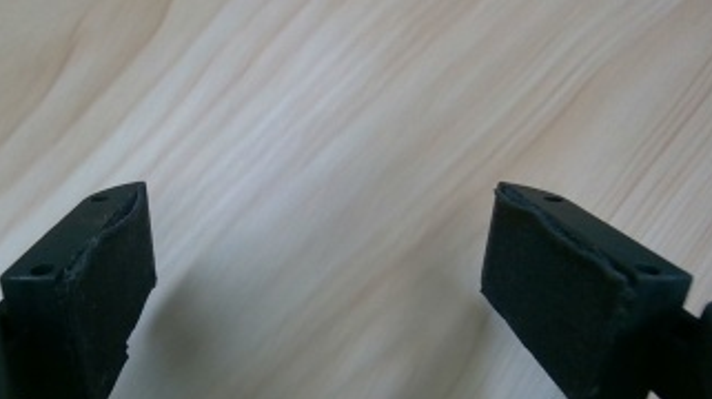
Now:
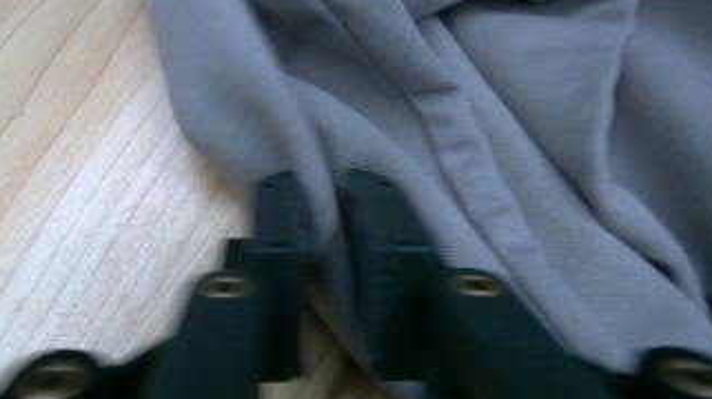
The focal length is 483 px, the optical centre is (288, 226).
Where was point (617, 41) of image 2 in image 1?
out of view
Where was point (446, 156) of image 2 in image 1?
out of view
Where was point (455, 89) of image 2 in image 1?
out of view
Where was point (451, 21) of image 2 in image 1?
out of view
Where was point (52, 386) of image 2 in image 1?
on the gripper
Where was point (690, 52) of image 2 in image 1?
out of view
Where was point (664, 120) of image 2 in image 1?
out of view
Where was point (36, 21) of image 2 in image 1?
out of view
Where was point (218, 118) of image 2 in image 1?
out of view
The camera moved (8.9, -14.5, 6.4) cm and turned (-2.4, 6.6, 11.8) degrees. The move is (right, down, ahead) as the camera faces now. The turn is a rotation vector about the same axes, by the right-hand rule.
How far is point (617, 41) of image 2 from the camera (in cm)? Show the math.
Match in image 1: out of view, so can't triangulate
Depth: about 12.6 cm
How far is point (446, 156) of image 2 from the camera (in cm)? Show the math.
Match in image 1: out of view, so can't triangulate
Depth: about 11.2 cm
